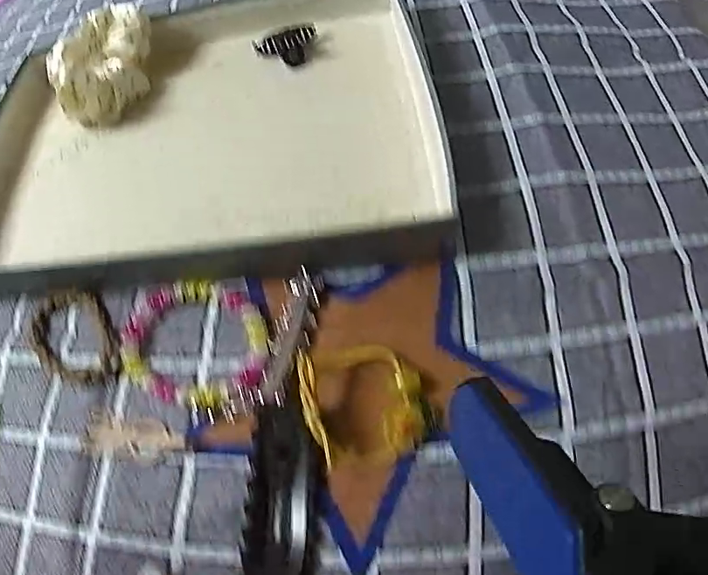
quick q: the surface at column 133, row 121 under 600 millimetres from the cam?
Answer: Yes
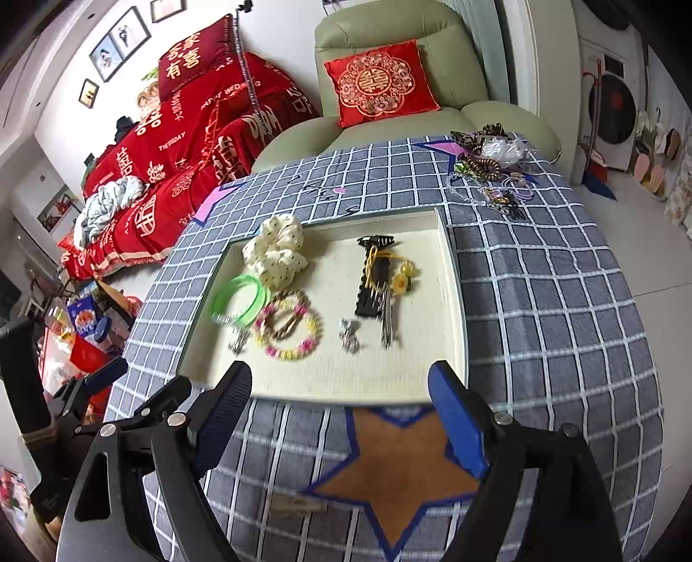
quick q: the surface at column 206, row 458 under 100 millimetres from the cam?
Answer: Yes
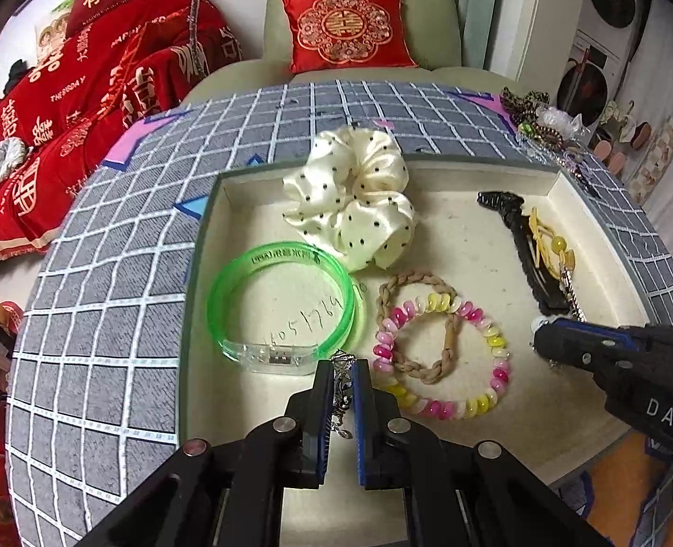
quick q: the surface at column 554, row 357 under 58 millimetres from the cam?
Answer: No
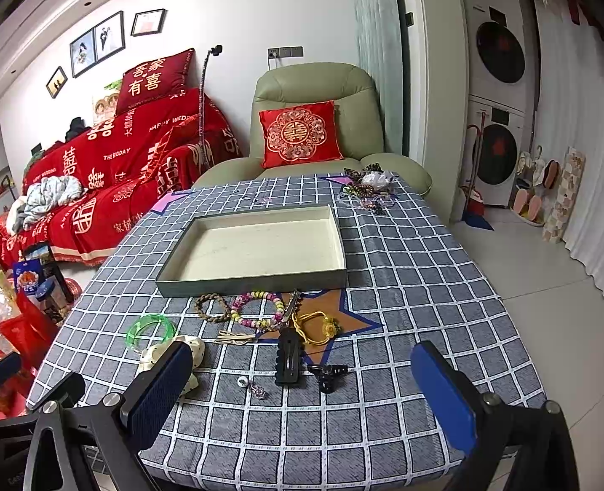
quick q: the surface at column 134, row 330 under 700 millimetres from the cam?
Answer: Yes
